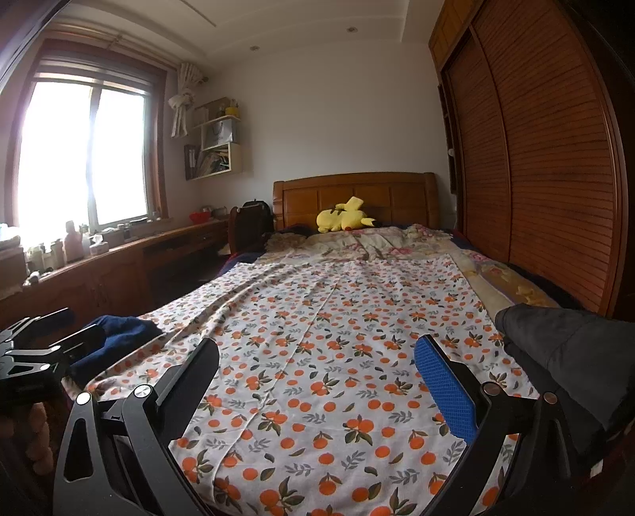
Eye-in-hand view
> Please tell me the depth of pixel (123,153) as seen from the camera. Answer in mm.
about 1429 millimetres
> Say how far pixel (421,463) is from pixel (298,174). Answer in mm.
about 2320 millimetres
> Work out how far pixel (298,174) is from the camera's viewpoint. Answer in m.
about 2.206 metres
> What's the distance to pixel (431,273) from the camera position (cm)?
about 97.3 centimetres
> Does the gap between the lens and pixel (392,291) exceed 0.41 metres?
yes
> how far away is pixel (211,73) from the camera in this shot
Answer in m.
about 1.991 metres
